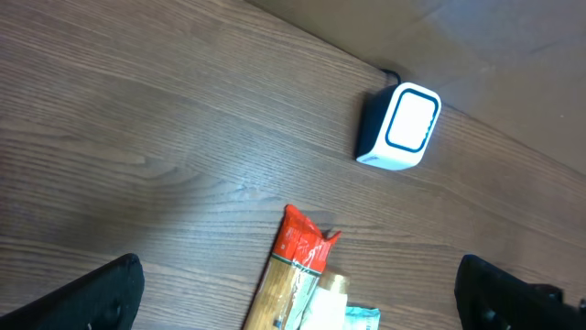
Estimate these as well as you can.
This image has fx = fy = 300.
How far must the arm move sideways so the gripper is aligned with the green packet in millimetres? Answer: right by 107 millimetres
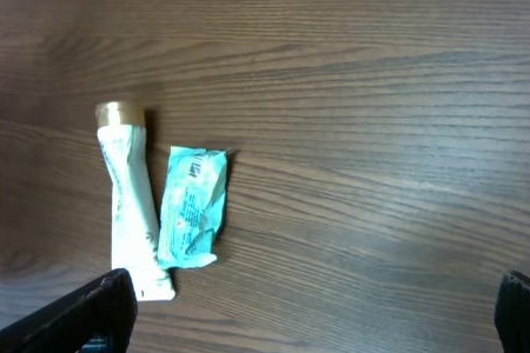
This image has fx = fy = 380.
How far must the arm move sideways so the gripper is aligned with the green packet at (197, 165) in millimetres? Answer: left by 114 millimetres
